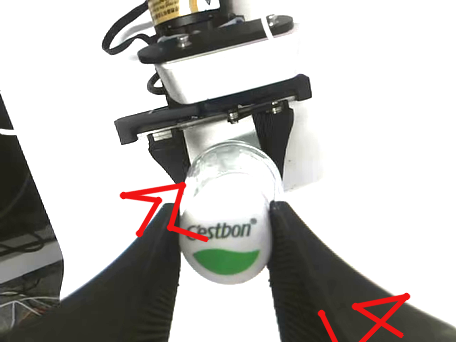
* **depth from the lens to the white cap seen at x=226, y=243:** 10.7cm
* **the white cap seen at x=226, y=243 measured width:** 2.8cm
